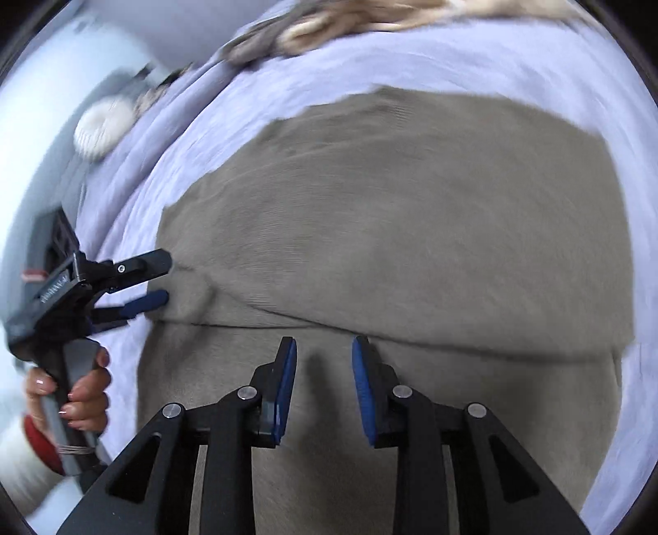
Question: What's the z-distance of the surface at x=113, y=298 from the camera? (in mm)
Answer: It's about 343 millimeters away.

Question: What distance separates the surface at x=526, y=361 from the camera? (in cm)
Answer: Its depth is about 8.5 centimeters.

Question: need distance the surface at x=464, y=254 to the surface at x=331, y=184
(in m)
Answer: Just about 0.102 meters.

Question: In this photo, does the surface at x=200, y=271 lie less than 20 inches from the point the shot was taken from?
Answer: Yes.

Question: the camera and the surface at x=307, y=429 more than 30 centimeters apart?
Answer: No.

